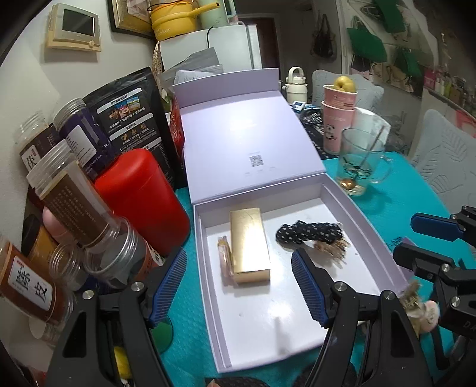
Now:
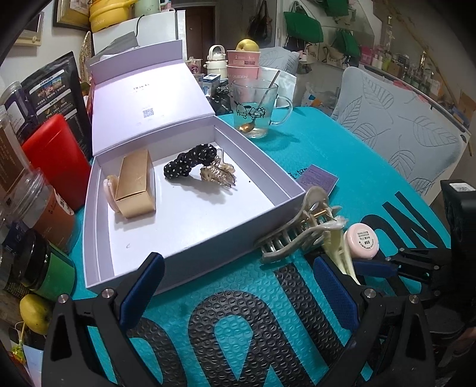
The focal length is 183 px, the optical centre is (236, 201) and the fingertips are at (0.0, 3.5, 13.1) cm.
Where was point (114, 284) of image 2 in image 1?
[251, 374]
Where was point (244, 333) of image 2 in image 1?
out of view
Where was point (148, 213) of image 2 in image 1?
[261, 281]
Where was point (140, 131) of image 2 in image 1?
[249, 183]
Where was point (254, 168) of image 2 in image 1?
[362, 242]
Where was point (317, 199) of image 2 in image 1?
[413, 289]
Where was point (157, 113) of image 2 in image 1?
[266, 163]
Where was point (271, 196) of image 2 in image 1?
[374, 274]
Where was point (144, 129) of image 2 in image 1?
[254, 183]
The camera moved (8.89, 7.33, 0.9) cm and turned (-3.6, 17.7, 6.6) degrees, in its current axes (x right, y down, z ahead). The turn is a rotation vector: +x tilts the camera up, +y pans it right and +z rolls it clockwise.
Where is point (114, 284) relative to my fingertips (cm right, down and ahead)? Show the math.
Match in image 1: (251, 374)
Lens distortion: too large to triangulate
Estimated depth ≈ 11.1 cm
Right of the camera ≈ -9.9 cm
Down from the camera ≈ 6.7 cm
Offset = (right, down, depth) − fingertips = (-9.9, 6.7, 11.1) − (0.0, 3.5, 13.1) = (-9.9, 3.2, -2.0) cm
Between the fingers? no
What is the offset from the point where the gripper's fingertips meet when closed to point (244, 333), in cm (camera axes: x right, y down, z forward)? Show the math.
Match in image 1: out of view, so can't triangulate
Estimated depth ≈ 13.3 cm
Right of the camera ≈ 0.7 cm
Down from the camera ≈ 11.8 cm
Offset = (right, down, depth) − fingertips = (0.7, 11.8, 13.3) − (0.0, 3.5, 13.1) = (0.7, 8.3, 0.2) cm
Between the fingers? no
